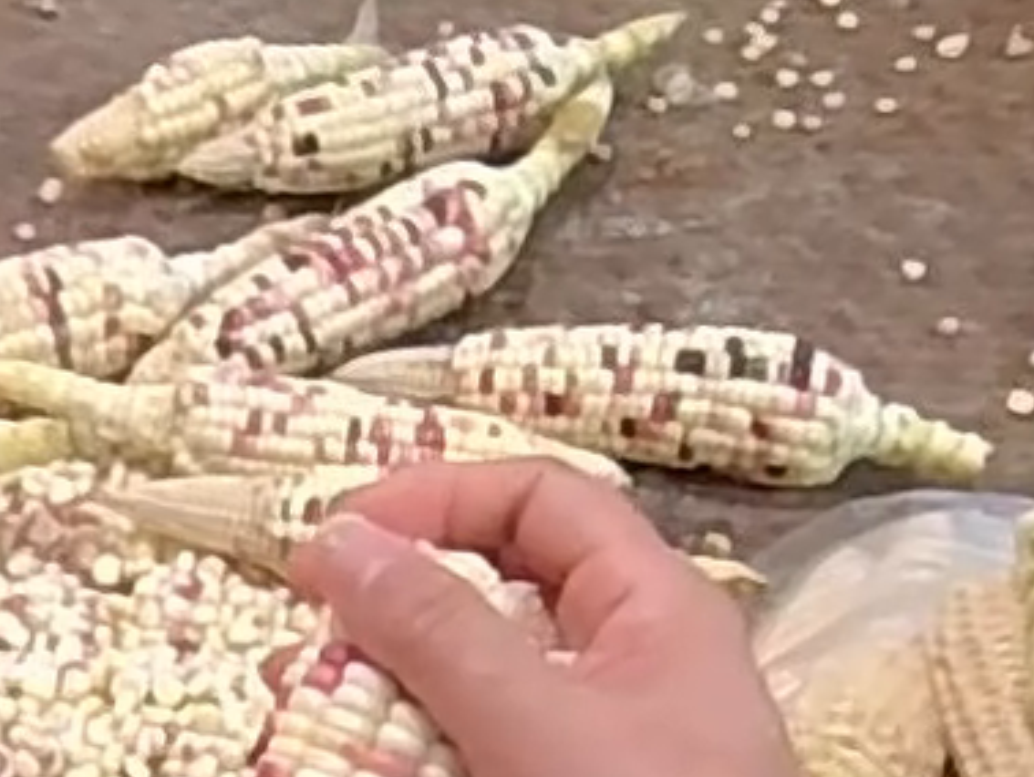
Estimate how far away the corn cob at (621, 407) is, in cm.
61.9
